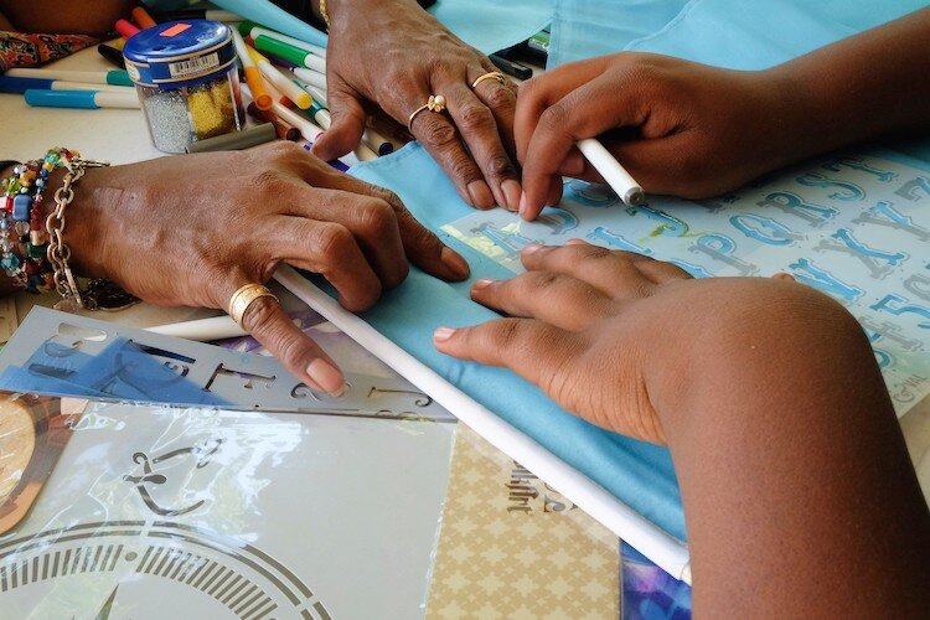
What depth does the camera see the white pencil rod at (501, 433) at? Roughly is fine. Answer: ~63 centimetres
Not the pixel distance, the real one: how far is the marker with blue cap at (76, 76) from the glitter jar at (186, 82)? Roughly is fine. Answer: ~18 centimetres
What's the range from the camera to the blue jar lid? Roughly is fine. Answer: ~81 centimetres
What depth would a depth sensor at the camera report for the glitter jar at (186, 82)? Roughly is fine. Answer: ~83 centimetres
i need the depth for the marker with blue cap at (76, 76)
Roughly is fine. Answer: ~97 centimetres
